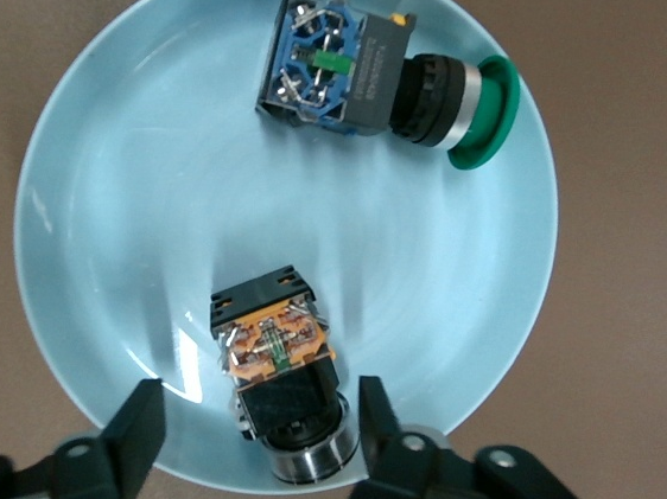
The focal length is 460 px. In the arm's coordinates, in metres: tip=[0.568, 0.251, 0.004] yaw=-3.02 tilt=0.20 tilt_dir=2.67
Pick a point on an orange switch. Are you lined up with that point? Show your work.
Orange switch: pixel (270, 343)
Spot straight below the gripper: (262, 396)
Gap right in the picture ≈ 0.002 m
Gap up in the picture ≈ 0.025 m
Picture right, in the arm's axes = (cos(yaw), sin(yaw)) = (cos(-3.02), sin(-3.02)) = (-0.993, -0.121)
Picture up, in the arm's axes = (-sin(yaw), cos(yaw)) = (0.121, -0.993)
Move = gap right · picture right + gap up · picture up = 0.002 · (-0.993, -0.121) + 0.025 · (0.121, -0.993) = (0.001, -0.025) m
Target = tip + move = (0.568, 0.251) + (0.001, -0.025) = (0.569, 0.226) m
Distance to move = √(0.001² + (-0.025)²) = 0.025 m
Lined up (within 0.02 m)? 0.025 ≥ 0.02, so no
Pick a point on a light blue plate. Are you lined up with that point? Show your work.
Light blue plate: pixel (145, 231)
Spot straight below the gripper: (262, 396)
Gap right in the picture ≈ -0.038 m
Gap up in the picture ≈ 0.059 m
Picture right, in the arm's axes = (cos(yaw), sin(yaw)) = (cos(-3.02), sin(-3.02)) = (-0.993, -0.121)
Picture up, in the arm's axes = (-sin(yaw), cos(yaw)) = (0.121, -0.993)
Move = gap right · picture right + gap up · picture up = -0.038 · (-0.993, -0.121) + 0.059 · (0.121, -0.993) = (0.045, -0.054) m
Target = tip + move = (0.568, 0.251) + (0.045, -0.054) = (0.613, 0.197) m
Distance to move = √(0.045² + (-0.054)²) = 0.070 m
Lined up (within 0.02 m)? 0.070 ≥ 0.02, so no
